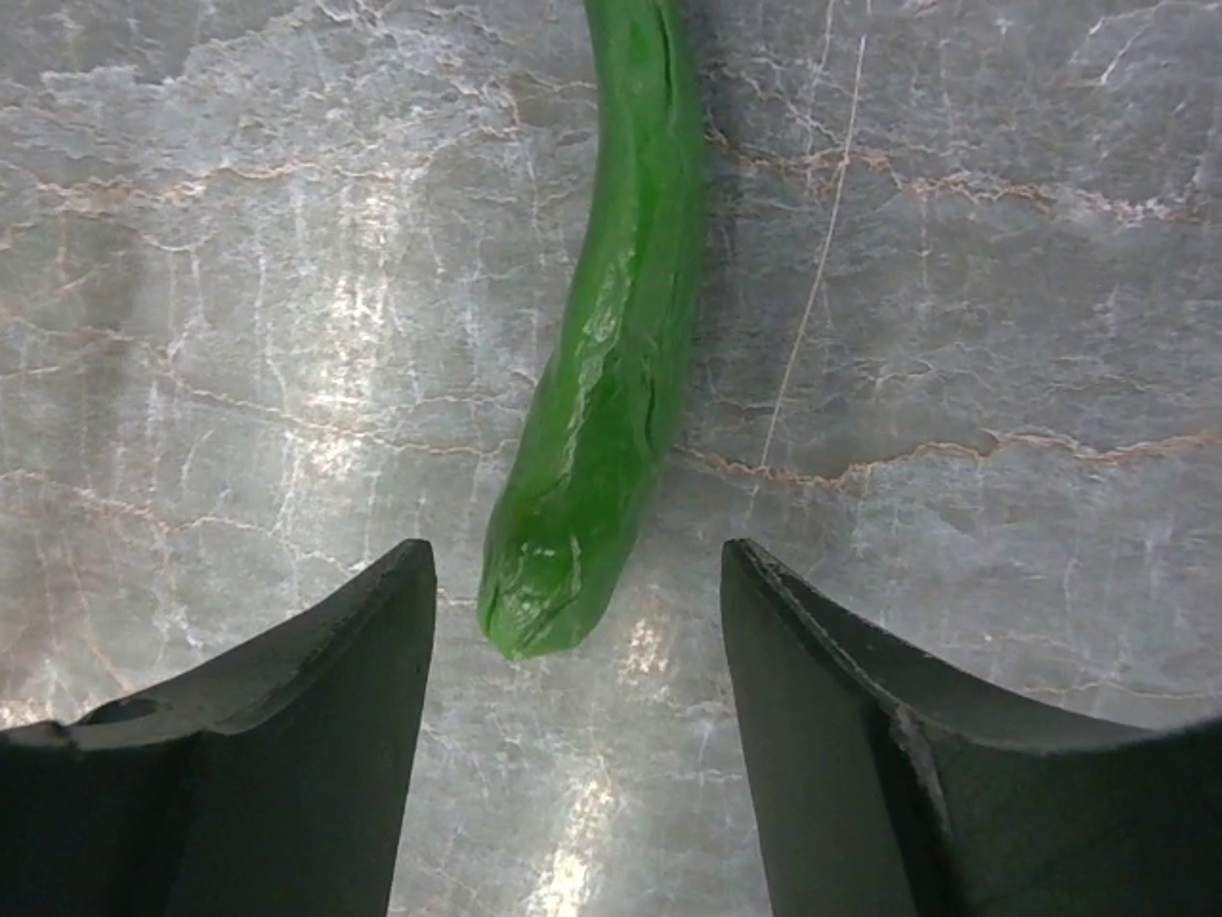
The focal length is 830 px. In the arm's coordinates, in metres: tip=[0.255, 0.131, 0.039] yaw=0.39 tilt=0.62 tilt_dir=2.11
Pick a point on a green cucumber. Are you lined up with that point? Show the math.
Green cucumber: at (610, 392)
Spot straight below the gripper: (577, 552)
Error right in the picture ≈ 0.005 m
Error up in the picture ≈ 0.029 m
Picture right, in the arm's axes = (cos(yaw), sin(yaw)) = (cos(0.39), sin(0.39)) = (0.925, 0.380)
Picture up, in the arm's axes = (-sin(yaw), cos(yaw)) = (-0.380, 0.925)
Move = error right · picture right + error up · picture up = 0.005 · (0.925, 0.380) + 0.029 · (-0.380, 0.925) = (-0.006, 0.029) m
Target = tip + move = (0.255, 0.131) + (-0.006, 0.029) = (0.249, 0.160) m
Length of the move = √((-0.006)² + 0.029²) = 0.030 m
Lined up (within 0.02 m)? 0.030 ≥ 0.02, so no
